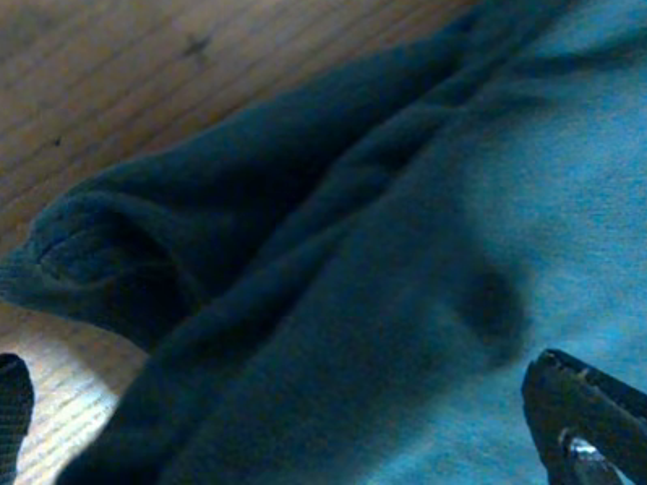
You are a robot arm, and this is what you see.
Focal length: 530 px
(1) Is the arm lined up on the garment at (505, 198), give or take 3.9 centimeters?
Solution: no
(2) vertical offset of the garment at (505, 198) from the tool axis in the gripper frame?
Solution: 3.3 centimeters up
